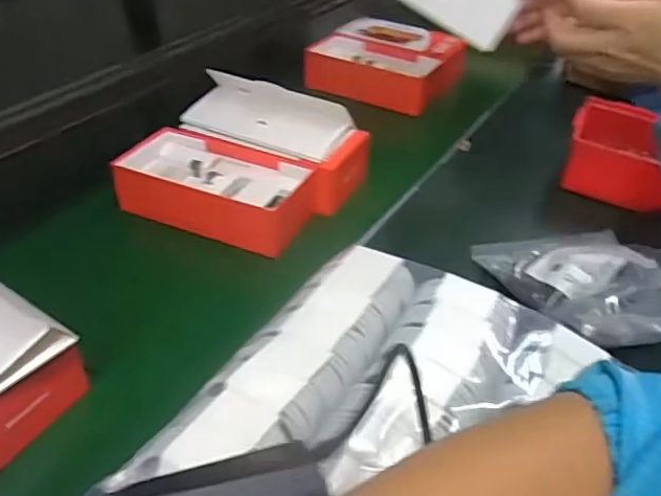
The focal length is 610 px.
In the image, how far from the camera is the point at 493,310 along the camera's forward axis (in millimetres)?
373

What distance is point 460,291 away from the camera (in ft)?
1.26

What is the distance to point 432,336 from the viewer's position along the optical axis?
1.159 feet

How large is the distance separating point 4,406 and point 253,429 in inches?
7.03

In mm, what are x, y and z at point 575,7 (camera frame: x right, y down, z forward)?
(195, -191, 481)

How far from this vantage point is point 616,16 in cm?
46.2

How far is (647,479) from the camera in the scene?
0.696 ft

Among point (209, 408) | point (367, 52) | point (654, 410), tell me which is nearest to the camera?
point (654, 410)

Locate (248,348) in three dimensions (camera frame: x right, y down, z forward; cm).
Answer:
(-4.6, 5.7, 34.4)

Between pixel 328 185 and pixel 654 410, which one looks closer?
pixel 654 410

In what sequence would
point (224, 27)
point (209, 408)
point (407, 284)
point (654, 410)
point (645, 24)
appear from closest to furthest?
point (654, 410), point (209, 408), point (407, 284), point (645, 24), point (224, 27)

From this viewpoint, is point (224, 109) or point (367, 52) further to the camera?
point (367, 52)

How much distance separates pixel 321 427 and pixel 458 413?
0.240ft

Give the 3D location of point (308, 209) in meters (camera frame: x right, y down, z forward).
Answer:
(-0.021, -0.037, 0.593)

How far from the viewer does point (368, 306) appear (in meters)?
0.37

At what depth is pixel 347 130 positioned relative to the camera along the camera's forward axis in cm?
63.3

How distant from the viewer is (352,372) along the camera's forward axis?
338 millimetres

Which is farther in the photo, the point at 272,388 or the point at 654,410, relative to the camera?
the point at 272,388

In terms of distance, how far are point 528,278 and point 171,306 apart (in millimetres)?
311

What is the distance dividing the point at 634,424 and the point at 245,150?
48.7 centimetres

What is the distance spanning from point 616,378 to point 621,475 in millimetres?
57

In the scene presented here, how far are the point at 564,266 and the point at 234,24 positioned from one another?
823 millimetres

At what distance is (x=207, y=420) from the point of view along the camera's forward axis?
1.010 ft
